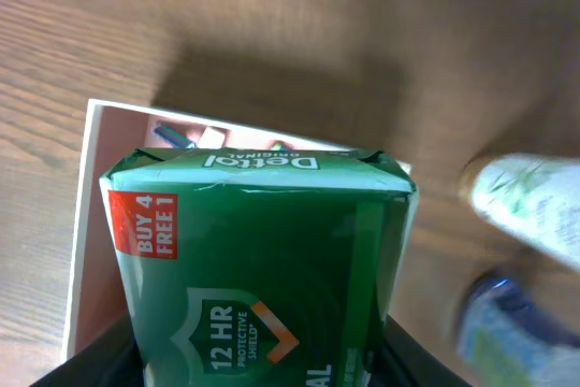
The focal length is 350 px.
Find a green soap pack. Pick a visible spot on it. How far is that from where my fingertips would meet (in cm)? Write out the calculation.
Where the fingertips would meet: pixel (257, 320), depth ≈ 9.5 cm
Green soap pack: pixel (259, 234), depth ≈ 5.7 cm
Ahead = object depth - fingertip depth = 5.7 - 9.5 = -3.8 cm
Right of the fingertips ≈ 0.0 cm
Down from the fingertips ≈ -2.8 cm
Total distance = √(ahead² + right² + down²) = √((-3.8)² + 0.0² + (-2.8)²) = 4.7 cm
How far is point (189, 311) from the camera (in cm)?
6.3
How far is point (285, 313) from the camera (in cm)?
6.2
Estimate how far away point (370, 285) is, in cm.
6.1
